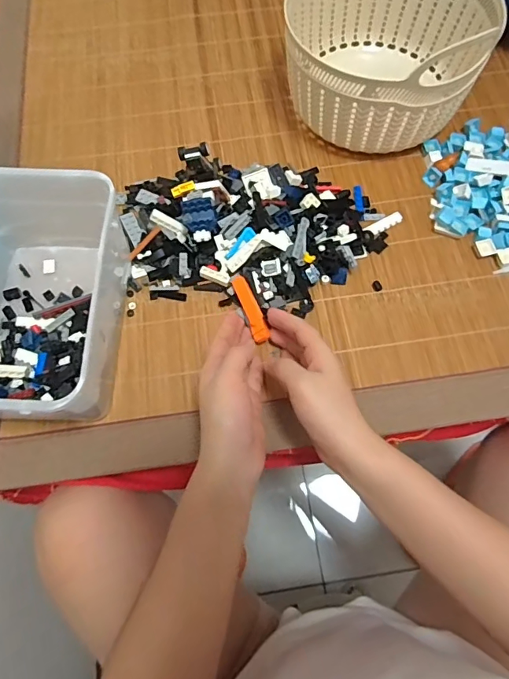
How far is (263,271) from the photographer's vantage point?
48.6 cm

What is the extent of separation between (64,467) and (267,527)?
51.1 cm

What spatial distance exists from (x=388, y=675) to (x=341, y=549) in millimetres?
566

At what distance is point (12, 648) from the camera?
477 millimetres

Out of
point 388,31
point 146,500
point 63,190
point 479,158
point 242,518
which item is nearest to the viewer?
point 242,518

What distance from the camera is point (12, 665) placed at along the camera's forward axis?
477 millimetres

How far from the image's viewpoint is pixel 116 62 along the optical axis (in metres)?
0.613

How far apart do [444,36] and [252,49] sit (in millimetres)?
251

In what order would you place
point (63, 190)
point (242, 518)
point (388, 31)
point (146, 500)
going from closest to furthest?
point (242, 518) → point (63, 190) → point (146, 500) → point (388, 31)

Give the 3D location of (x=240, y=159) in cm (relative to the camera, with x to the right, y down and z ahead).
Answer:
(-1.7, -22.3, 55.4)

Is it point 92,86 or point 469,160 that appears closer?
point 469,160

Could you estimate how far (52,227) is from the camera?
1.616 ft

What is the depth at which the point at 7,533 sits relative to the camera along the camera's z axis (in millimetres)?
480

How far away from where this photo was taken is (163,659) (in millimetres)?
339

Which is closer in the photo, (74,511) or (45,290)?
(74,511)

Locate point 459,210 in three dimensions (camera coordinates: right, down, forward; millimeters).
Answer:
(234, -148, 518)

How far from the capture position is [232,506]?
0.362 m

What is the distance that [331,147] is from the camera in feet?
1.833

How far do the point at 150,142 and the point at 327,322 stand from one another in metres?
0.324

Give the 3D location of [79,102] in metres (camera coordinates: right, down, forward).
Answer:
(-0.231, -0.315, 0.590)

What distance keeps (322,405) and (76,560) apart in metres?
0.262

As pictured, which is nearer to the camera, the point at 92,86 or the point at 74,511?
the point at 74,511

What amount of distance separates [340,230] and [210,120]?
23.8cm
